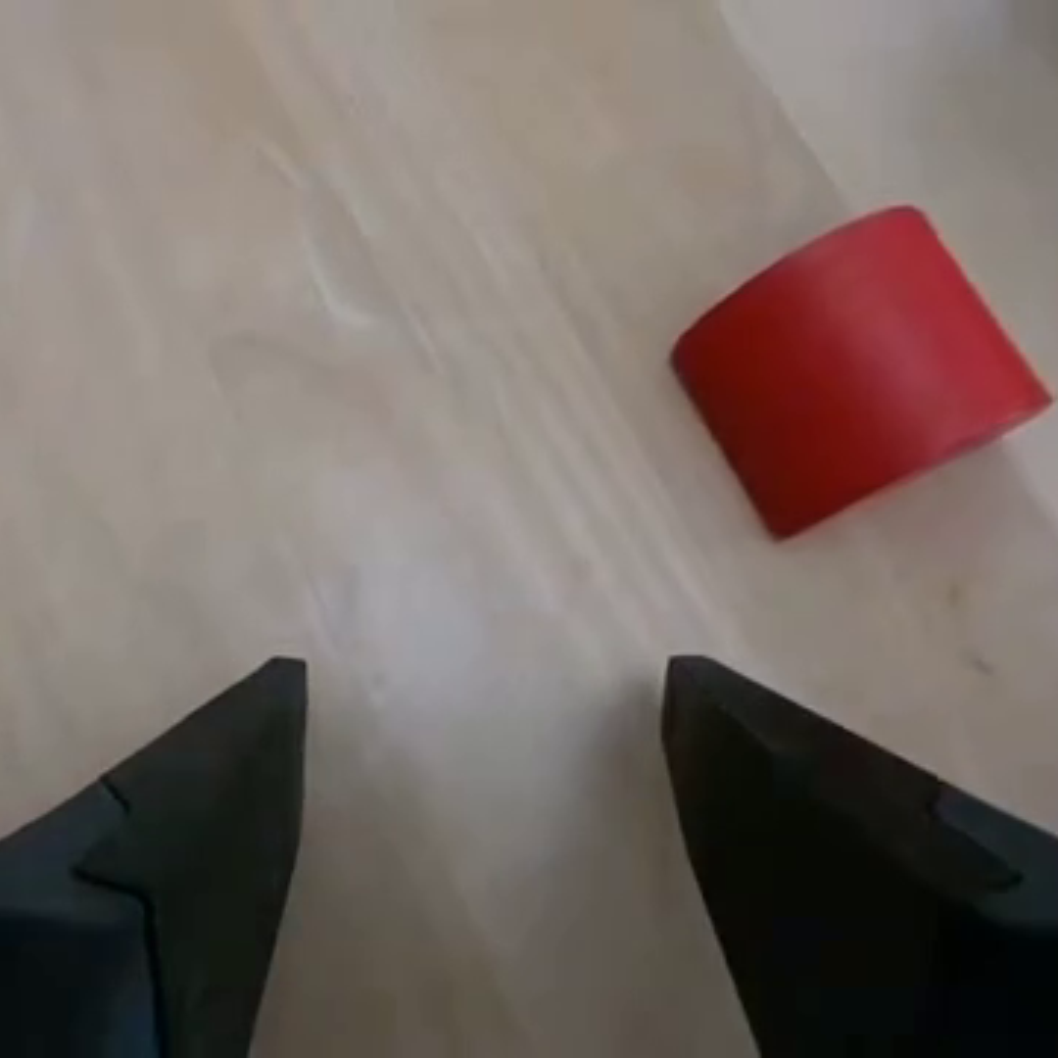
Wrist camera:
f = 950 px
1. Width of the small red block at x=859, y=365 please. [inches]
About 1.3 in, judging by the image.
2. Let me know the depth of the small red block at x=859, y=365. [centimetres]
It's 10.0 cm away.
